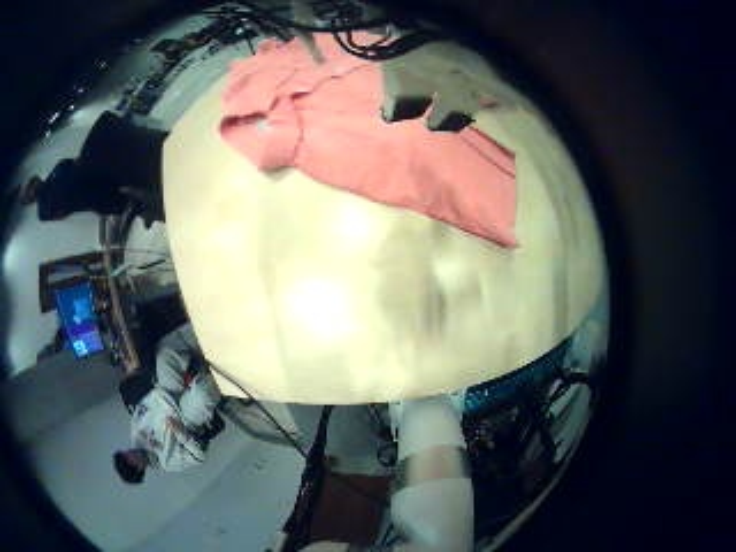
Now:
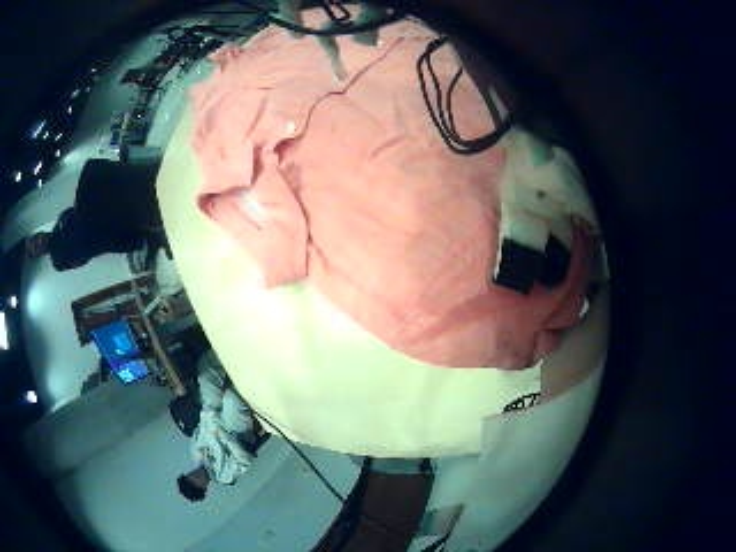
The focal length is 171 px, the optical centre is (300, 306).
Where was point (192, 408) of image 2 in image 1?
[144, 390]
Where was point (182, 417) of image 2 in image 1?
[132, 399]
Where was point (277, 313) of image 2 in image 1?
[260, 243]
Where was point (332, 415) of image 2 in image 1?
[295, 348]
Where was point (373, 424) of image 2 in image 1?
[335, 353]
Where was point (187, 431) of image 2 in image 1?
[136, 414]
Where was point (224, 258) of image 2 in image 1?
[222, 200]
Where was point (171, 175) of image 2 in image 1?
[186, 135]
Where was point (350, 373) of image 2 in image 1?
[317, 293]
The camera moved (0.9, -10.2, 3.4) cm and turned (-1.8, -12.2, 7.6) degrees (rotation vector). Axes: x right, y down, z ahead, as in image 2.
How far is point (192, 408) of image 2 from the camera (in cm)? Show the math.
Same point in image 1: (144, 390)
Lens distortion: too large to triangulate
Depth by eye ~ 124.1 cm
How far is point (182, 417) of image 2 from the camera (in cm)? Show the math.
Same point in image 1: (132, 399)
Lens distortion: too large to triangulate
Depth by eye ~ 117.5 cm
